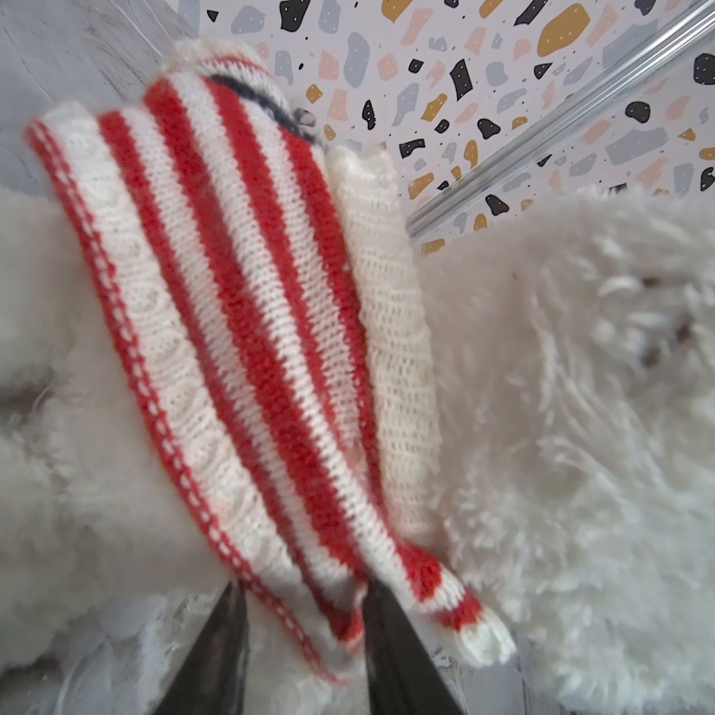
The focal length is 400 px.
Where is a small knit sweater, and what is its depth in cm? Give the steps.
Position in the image: (248, 251)
Edge pixels: (149, 430), (424, 318)
Apparent size = √((424 - 149)² + (430 - 318)²) = 297 px
Real size ≈ 6.4 cm
Distance from the camera = focal length × real size / apparent size = 400 × 6.4 / 297 = 8.6 cm
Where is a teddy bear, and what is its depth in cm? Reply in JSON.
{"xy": [534, 423], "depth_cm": 7.7}
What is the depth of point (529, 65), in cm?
58.2
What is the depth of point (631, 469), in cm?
7.0
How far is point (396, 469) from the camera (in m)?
0.091
